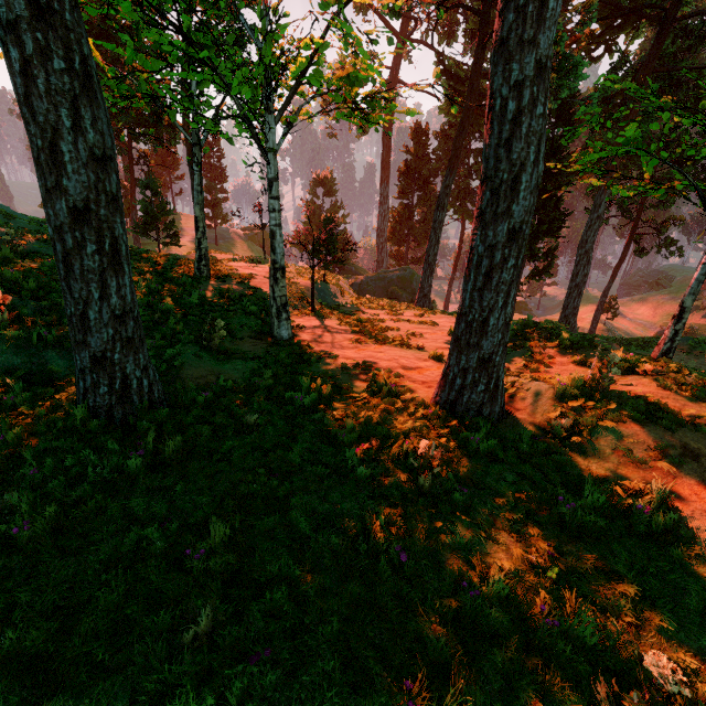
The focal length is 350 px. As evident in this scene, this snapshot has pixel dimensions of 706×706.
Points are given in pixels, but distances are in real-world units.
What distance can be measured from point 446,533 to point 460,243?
46664mm

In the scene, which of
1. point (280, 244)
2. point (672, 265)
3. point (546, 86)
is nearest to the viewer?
point (546, 86)

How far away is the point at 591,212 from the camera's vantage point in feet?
72.8

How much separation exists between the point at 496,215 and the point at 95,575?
674 cm

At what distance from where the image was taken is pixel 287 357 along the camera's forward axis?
8.94 metres

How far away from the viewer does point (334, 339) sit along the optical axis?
1130cm

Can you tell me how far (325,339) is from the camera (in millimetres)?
11234

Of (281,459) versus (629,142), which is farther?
(629,142)

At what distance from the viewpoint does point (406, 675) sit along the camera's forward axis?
114 inches

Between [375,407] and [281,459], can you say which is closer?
[281,459]

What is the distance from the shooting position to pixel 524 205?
5.36m

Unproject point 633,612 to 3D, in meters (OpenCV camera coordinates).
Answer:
(2.68, 2.48, 3.37)

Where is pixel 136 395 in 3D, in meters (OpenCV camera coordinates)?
(-3.62, 0.71, 5.89)

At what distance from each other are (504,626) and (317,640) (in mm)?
1709

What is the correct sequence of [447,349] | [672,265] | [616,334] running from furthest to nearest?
1. [672,265]
2. [616,334]
3. [447,349]

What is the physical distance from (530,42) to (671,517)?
6498 mm

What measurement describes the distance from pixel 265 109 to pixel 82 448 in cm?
842

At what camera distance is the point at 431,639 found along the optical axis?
10.1 feet

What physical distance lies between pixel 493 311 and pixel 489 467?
2.52m

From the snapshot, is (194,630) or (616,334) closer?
(194,630)

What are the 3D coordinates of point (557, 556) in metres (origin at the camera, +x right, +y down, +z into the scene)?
(2.27, 2.26, 3.92)

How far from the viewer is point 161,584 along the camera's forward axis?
352 centimetres

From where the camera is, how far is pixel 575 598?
11.6 feet
